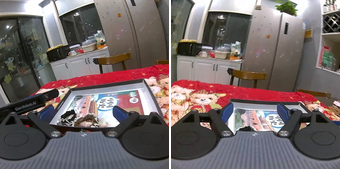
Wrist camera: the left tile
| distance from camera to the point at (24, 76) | 1.617 meters. |
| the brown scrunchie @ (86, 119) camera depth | 0.276 meters. |
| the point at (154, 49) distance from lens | 1.044 meters. |
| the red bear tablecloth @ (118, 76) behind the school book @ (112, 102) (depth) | 0.187 meters. |
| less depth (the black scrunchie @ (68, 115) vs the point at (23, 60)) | The black scrunchie @ (68, 115). |
